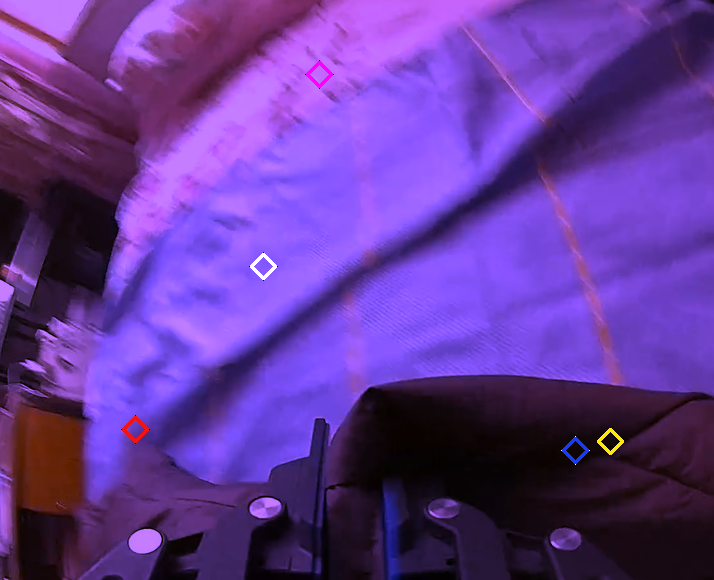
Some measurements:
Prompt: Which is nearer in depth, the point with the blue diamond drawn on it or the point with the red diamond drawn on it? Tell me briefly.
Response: The point with the blue diamond drawn on it is closest.

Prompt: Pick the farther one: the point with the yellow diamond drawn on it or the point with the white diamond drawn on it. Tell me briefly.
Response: The point with the white diamond drawn on it is farther.

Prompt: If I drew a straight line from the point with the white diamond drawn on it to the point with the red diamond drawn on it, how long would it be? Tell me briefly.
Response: They're about 274 millimeters apart.

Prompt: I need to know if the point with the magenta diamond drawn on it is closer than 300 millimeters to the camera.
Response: No

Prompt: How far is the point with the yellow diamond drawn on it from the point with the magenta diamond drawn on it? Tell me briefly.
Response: About 504 millimeters.

